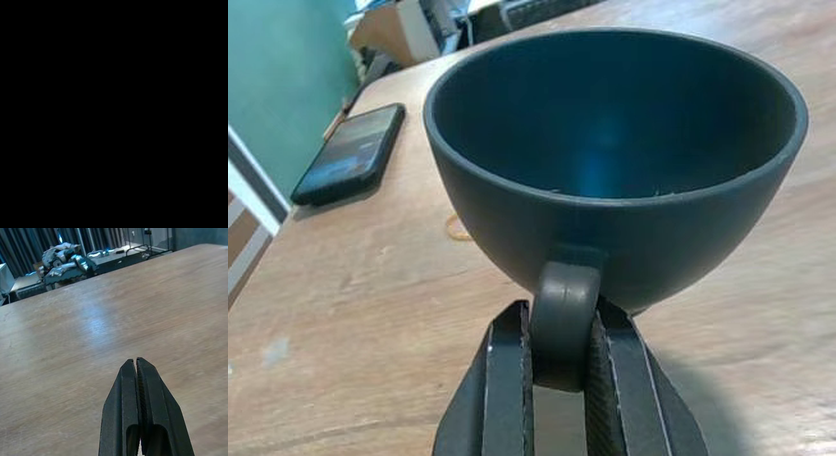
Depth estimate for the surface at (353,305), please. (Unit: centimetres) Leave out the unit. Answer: 28.8
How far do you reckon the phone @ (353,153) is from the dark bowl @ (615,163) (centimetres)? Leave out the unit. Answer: 32.4
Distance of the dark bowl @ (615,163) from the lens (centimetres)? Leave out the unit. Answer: 17.7
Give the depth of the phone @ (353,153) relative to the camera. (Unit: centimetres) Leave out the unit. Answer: 44.2
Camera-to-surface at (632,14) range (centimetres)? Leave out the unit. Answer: 53.0
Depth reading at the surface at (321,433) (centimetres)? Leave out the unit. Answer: 21.9
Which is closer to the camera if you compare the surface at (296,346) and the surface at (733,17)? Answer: surface at (296,346)
